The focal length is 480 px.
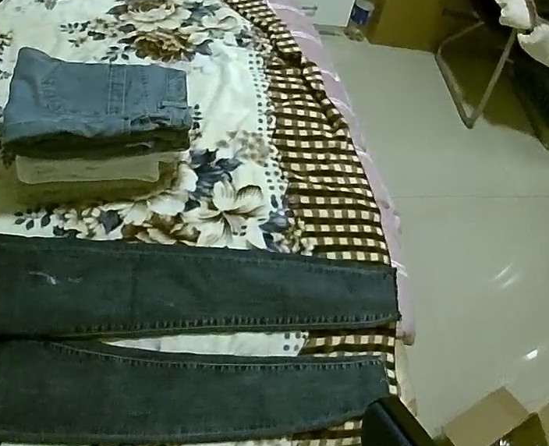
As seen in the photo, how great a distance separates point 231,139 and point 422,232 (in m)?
0.83

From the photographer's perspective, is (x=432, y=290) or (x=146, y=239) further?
(x=432, y=290)

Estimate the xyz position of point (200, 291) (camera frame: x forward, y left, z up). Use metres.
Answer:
(0.697, 0.107, -0.100)

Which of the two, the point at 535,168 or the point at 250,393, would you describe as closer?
the point at 250,393

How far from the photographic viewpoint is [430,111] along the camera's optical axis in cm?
180.4

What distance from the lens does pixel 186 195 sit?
0.78 metres

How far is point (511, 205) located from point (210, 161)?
1.29m

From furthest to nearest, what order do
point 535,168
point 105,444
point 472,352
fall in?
point 535,168, point 472,352, point 105,444

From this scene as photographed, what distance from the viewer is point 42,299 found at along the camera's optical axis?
2.072 feet

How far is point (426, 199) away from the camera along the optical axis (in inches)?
60.83

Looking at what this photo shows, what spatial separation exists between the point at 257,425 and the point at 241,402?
0.132 feet

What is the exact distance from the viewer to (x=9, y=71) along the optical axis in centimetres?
87.7

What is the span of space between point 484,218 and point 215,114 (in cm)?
109.9

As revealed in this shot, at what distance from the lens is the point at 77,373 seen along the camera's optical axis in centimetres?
60.2

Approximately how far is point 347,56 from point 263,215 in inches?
51.73

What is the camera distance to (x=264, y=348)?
687 millimetres

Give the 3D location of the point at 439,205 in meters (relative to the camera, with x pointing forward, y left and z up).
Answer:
(1.545, -0.556, 0.064)

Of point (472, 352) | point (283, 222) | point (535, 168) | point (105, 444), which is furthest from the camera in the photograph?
point (535, 168)

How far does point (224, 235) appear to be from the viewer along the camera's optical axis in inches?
29.66

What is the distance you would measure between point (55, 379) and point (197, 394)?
0.659ft

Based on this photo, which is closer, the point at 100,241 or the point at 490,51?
the point at 100,241

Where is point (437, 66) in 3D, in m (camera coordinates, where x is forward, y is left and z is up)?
(1.998, -0.753, 0.690)

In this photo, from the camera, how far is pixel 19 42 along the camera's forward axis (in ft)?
3.07
